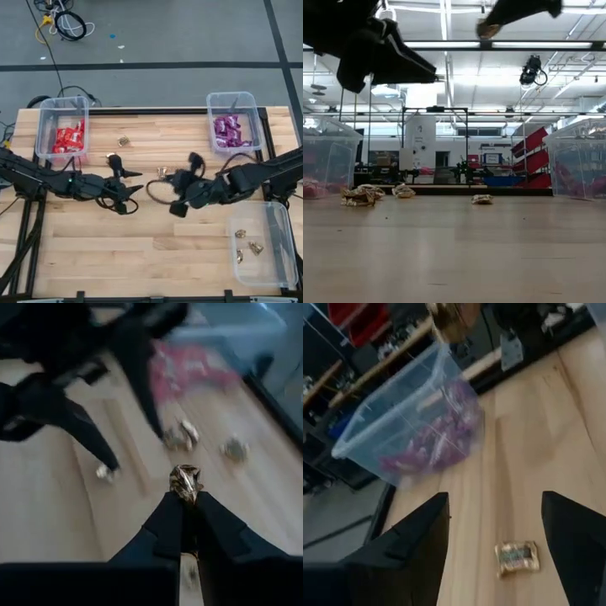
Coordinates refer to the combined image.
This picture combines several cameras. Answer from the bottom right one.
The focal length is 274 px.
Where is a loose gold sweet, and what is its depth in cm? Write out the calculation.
Position in the image: (518, 557)
Edge pixels: (498, 560), (537, 553)
Span in the image = √((537 − 498)² + (560 − 553)²) = 40 px
Real span ≈ 4.3 cm
Depth = focal length × real span ÷ span in the image = 274 × 4.3 ÷ 40 = 29.5 cm
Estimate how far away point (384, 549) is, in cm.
6.3
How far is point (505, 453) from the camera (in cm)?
42.0
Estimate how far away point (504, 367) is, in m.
0.562
